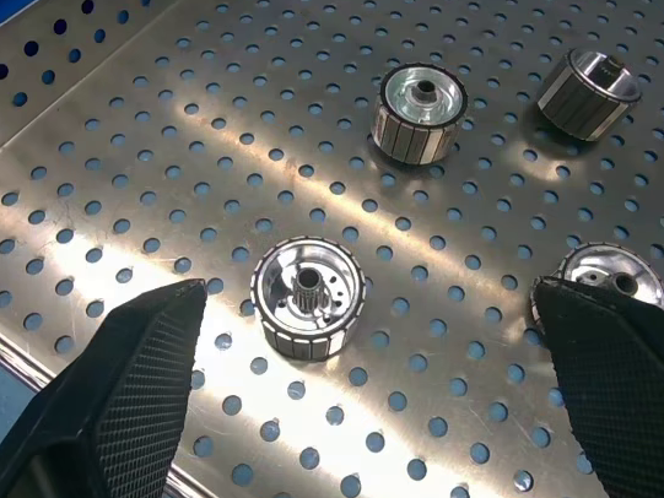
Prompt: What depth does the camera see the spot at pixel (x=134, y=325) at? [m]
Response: 0.074

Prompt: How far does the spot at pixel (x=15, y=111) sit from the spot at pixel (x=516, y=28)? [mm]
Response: 251

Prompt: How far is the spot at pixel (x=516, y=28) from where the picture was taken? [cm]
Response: 26.3

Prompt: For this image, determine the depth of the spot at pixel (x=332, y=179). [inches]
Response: 8.4

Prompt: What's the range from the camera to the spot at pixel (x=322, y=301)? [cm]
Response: 16.8

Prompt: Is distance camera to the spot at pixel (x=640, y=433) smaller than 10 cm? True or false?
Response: true

